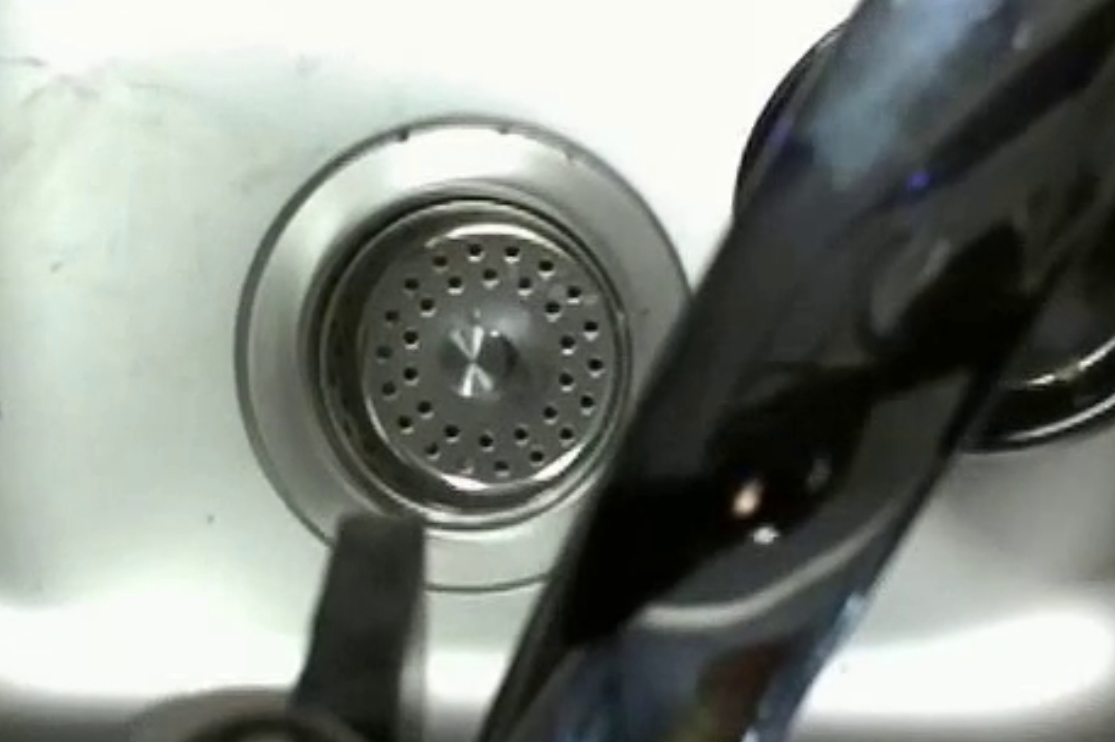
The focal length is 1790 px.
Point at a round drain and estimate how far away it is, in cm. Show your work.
Pixel: (472, 330)
Edge pixels: (457, 201), (491, 514)
Span in the image = √((491 − 457)² + (514 − 201)²) = 315 px
True span ≈ 8.2 cm
Depth = focal length × true span / span in the image = 1790 × 8.2 / 315 = 46.6 cm
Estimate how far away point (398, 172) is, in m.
0.469
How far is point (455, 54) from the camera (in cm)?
46.4
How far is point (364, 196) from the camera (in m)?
0.472
